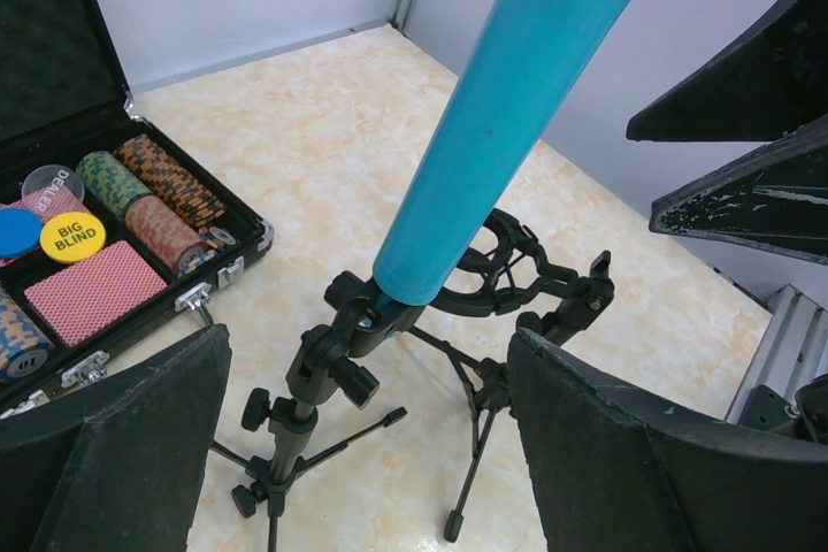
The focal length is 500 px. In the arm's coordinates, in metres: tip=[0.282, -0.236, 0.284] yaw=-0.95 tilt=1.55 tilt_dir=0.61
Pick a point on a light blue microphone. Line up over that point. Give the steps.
Light blue microphone: at (543, 35)
Going straight down, the gripper lands at: (283, 534)
Offset right in the image ≈ 0.036 m
Offset up in the image ≈ 0.060 m
Image right, in the arm's axes = (cos(yaw), sin(yaw)) = (cos(-0.95), sin(-0.95)) = (0.582, -0.813)
Image up, in the arm's axes = (-sin(yaw), cos(yaw)) = (0.813, 0.582)
Move = offset right · image right + offset up · image up = 0.036 · (0.582, -0.813) + 0.060 · (0.813, 0.582) = (0.070, 0.006) m
New position = tip + move = (0.282, -0.236) + (0.070, 0.006) = (0.352, -0.230) m
Distance to move = √(0.070² + 0.006²) = 0.070 m
Already lined up (within 0.02 m)? 0.070 ≥ 0.02, so no
